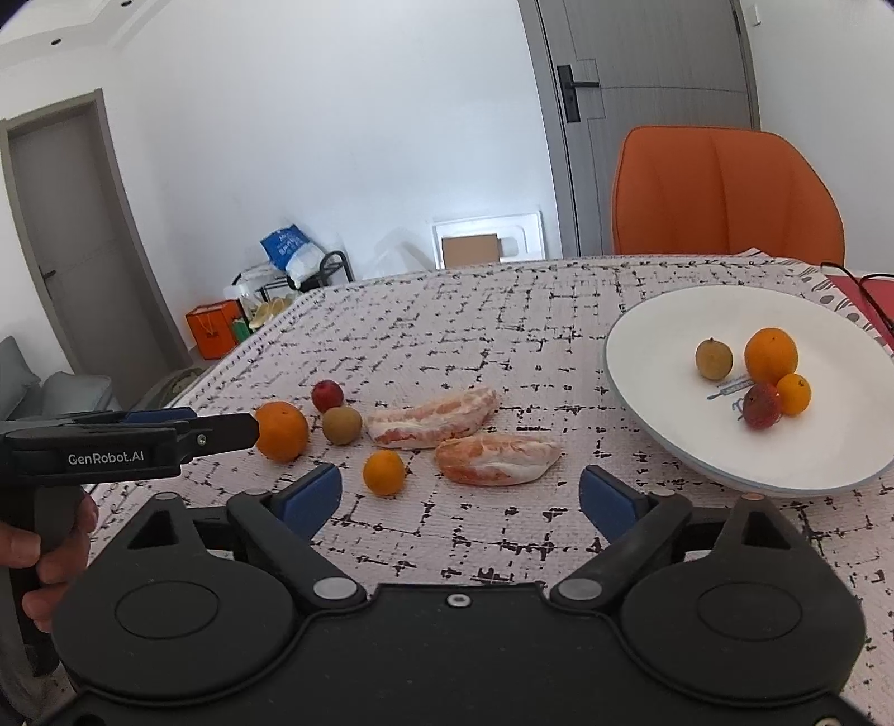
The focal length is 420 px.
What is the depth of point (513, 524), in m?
0.191
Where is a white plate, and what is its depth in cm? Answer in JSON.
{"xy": [658, 335], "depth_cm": 26.2}
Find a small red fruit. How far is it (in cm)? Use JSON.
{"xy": [327, 396], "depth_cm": 28.8}
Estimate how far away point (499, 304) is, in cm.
39.6
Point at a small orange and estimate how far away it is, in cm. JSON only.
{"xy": [382, 472], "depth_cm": 21.8}
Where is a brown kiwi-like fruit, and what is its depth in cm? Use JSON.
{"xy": [343, 425], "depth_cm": 26.3}
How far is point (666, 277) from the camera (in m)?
0.373
